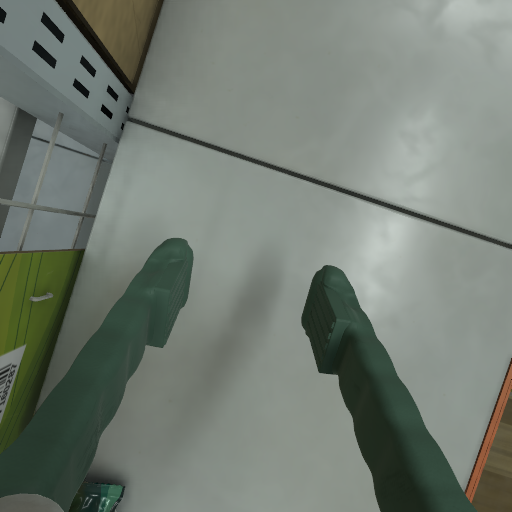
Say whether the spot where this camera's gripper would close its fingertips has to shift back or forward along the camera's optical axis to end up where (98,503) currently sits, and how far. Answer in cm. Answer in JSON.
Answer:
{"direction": "forward", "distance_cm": 5.6}

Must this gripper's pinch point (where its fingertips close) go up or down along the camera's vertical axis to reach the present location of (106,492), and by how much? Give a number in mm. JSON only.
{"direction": "down", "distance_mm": 129}

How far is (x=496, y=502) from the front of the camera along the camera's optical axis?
47.35 inches

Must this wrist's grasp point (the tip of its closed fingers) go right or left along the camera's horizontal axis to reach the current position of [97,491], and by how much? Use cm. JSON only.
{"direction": "left", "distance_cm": 9.2}

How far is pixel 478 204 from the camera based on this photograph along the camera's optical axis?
240mm

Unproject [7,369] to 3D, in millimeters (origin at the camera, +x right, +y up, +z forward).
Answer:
(-128, -58, 200)

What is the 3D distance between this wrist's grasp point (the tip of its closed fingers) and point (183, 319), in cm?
7.9

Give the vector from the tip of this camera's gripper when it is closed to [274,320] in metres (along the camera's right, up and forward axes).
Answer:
(0.014, -0.026, 0.064)

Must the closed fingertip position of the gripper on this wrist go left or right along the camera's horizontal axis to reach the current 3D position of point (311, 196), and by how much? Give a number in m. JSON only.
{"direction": "right", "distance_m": 0.037}

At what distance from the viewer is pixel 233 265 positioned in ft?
0.782

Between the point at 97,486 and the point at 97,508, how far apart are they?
0.039ft

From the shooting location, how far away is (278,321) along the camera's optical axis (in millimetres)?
240

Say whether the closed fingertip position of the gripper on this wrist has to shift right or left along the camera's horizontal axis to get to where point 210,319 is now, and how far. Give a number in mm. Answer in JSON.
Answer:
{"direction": "left", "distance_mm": 25}

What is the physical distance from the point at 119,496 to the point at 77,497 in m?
0.024

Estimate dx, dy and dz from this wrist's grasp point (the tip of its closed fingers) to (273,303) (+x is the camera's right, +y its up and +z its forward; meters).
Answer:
(0.014, -0.015, 0.063)

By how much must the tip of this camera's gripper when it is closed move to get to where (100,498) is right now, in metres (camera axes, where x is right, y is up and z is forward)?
(-0.091, -0.132, 0.058)

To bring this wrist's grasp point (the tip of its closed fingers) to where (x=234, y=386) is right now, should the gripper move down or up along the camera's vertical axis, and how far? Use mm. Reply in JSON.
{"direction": "down", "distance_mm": 67}

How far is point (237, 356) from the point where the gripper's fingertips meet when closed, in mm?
81

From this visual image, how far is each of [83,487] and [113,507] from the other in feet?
0.071

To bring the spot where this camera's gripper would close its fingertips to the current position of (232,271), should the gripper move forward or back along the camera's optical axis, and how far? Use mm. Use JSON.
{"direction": "forward", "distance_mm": 62}
